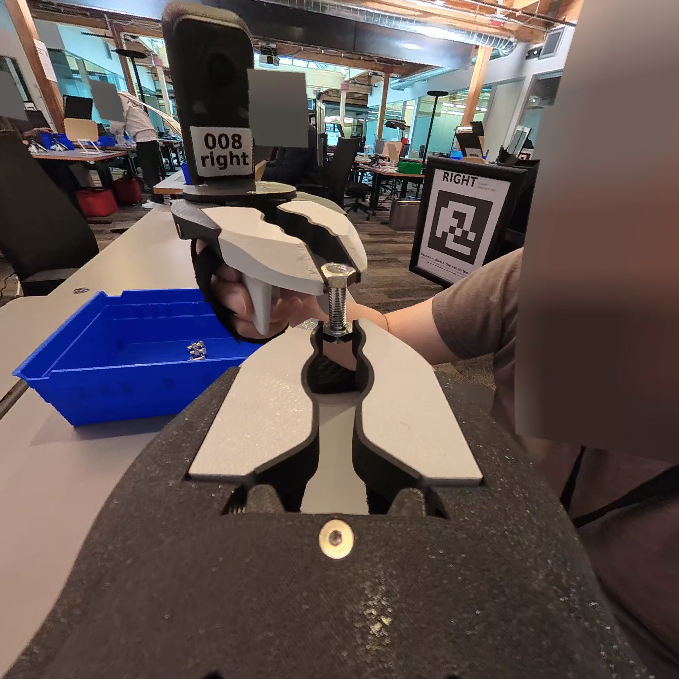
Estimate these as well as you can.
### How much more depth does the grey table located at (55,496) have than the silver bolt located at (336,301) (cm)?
around 18.3 centimeters

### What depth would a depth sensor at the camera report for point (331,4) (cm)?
around 418.1 centimeters

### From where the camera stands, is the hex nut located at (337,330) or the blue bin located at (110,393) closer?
the hex nut

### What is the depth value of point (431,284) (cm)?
around 266.9 centimeters

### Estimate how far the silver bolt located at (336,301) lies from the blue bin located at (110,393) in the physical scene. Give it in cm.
around 37.1 centimeters

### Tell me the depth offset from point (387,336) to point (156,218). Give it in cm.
around 127.4 centimeters

